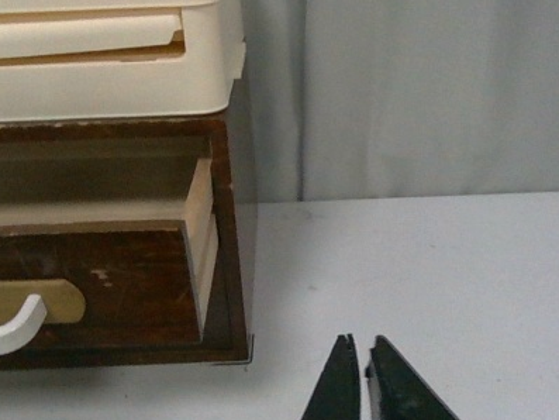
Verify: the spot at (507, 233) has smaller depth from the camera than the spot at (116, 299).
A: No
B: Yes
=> A
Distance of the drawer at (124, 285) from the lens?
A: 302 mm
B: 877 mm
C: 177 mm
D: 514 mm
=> A
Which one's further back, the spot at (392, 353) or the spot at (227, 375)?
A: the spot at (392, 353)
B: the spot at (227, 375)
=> B
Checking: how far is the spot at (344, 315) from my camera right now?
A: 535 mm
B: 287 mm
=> A
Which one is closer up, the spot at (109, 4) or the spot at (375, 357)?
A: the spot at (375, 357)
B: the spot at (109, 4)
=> A
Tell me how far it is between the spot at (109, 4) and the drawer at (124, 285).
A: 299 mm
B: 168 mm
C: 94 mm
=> B
